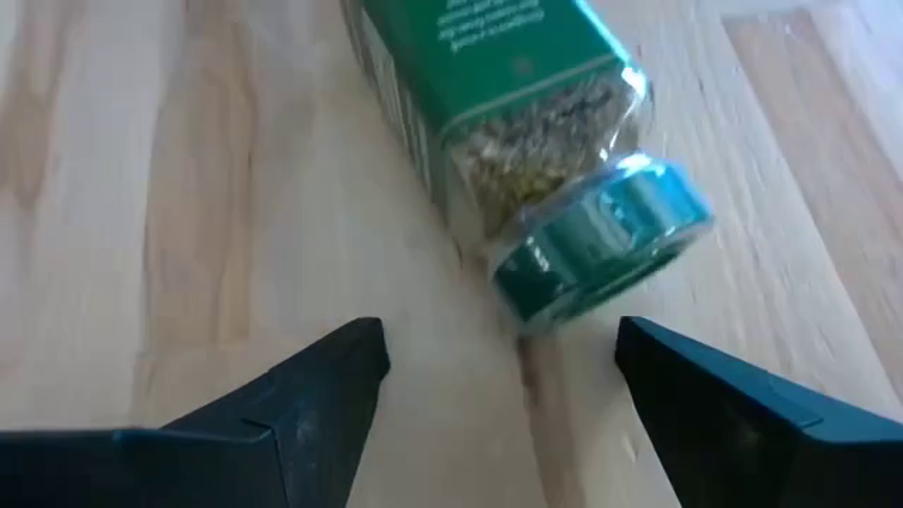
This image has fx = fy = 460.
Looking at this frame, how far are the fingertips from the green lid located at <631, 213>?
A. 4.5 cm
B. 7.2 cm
A

